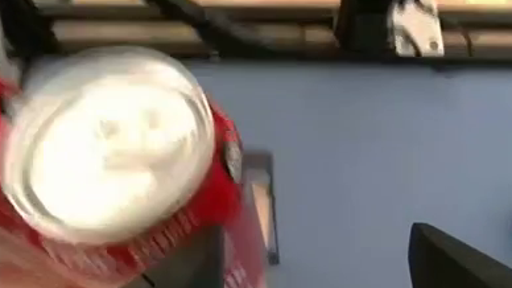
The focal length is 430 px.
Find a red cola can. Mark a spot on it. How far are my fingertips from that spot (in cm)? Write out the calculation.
Where the fingertips would meet: at (321, 244), depth ≈ 10.9 cm
Red cola can: at (119, 165), depth ≈ 10.6 cm
Forward = object depth - fingertip depth = 10.6 - 10.9 = -0.3 cm
Right of the fingertips ≈ -5.0 cm
Down from the fingertips ≈ -2.0 cm
Distance = sqrt(forward^2 + right^2 + down^2) = sqrt((-0.3)^2 + (-5.0)^2 + (-2.0)^2) = 5.4 cm
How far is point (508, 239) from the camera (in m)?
0.373
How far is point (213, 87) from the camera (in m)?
0.457
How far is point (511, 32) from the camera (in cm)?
47.4
